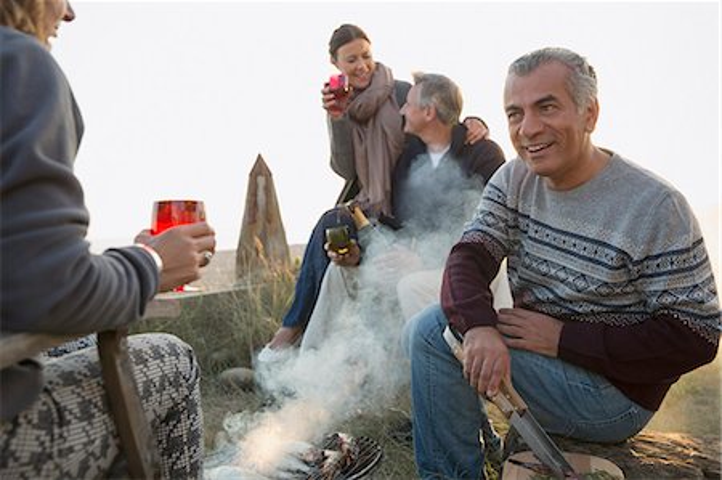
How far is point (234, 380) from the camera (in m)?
4.78
